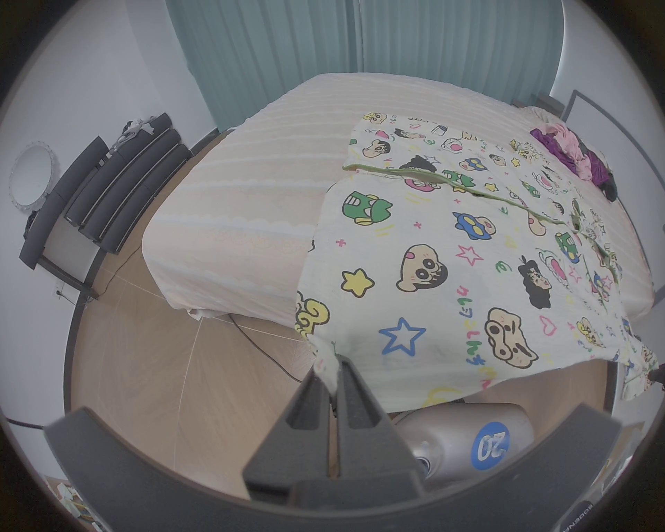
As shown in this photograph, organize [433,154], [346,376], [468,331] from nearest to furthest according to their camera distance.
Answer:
[346,376], [468,331], [433,154]

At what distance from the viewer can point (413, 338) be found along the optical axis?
100 mm

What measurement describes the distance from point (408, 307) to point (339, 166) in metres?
0.213

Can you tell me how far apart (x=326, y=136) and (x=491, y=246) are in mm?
319

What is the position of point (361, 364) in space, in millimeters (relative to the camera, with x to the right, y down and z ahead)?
(18, 60, 100)

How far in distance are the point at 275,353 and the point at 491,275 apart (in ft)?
1.896

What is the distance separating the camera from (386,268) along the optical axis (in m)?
0.126

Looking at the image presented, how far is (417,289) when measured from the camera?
115mm

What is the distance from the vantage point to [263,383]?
0.479m

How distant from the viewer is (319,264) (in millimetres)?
135

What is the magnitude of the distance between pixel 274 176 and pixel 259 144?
0.495 feet

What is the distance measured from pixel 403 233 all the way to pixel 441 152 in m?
0.212

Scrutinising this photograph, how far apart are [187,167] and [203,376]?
1813 mm

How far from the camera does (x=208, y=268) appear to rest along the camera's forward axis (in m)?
0.203

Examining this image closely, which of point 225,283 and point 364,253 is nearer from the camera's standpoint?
point 364,253

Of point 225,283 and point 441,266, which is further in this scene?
point 225,283

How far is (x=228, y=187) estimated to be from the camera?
0.792ft

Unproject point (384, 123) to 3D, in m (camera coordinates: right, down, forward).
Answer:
(0.107, -0.288, 0.296)

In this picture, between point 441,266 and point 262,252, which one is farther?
point 262,252

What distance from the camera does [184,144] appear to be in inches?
48.82

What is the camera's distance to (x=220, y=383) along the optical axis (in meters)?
0.478

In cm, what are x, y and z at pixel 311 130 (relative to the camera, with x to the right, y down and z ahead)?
(-4.1, -27.8, 31.5)

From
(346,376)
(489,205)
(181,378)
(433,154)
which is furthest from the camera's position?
(181,378)
